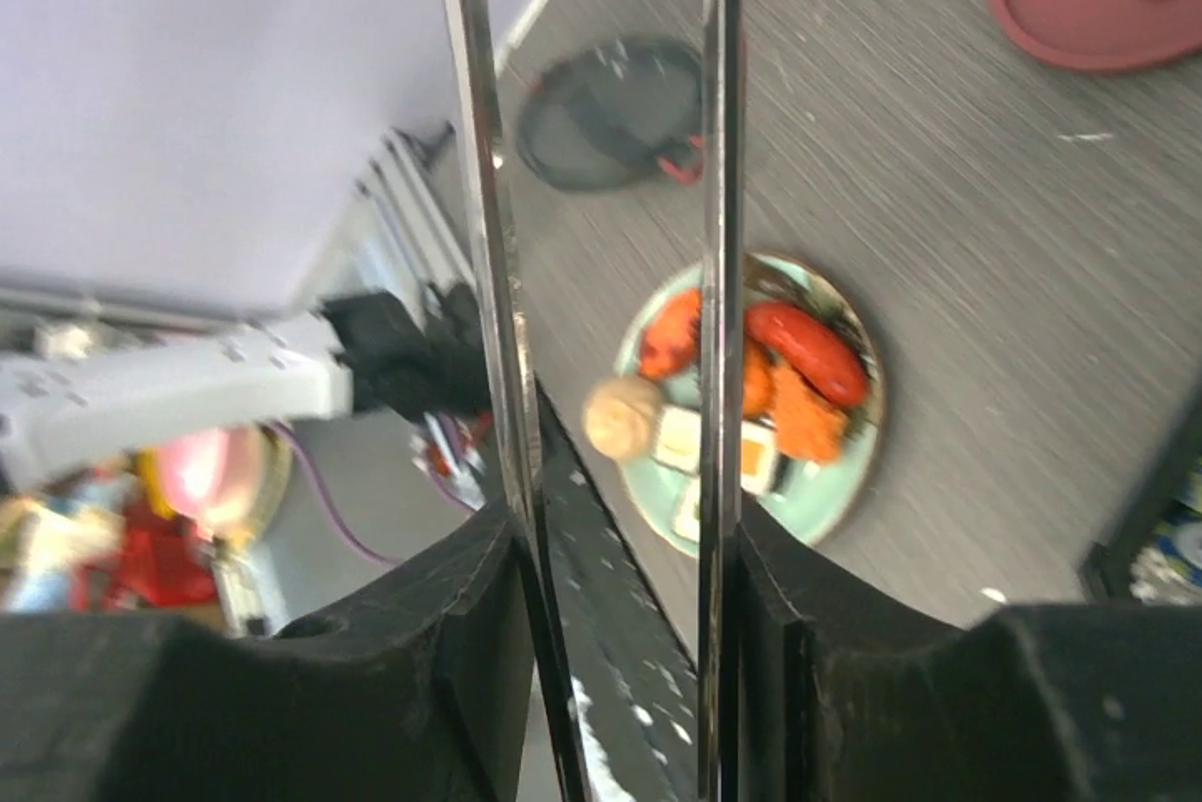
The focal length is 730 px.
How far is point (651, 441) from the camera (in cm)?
48.4
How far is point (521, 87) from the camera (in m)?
0.638
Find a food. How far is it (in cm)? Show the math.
Location: (616, 418)
Edge pixels: (622, 376), (622, 458)
Size in the image = 458 − 376 = 82 px
Physical size ≈ 5.6 cm
Distance from the camera = focal length × physical size / size in the image = 730 × 5.6 / 82 = 49.9 cm
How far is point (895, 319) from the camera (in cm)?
42.1
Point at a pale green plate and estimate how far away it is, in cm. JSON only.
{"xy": [808, 505], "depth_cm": 42.8}
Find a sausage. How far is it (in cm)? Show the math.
Location: (783, 326)
Edge pixels: (794, 369), (828, 327)
Size in the image = √((828 − 794)² + (369 − 327)²) = 54 px
Physical size ≈ 3.0 cm
Distance from the camera = focal length × physical size / size in the image = 730 × 3.0 / 54 = 40.6 cm
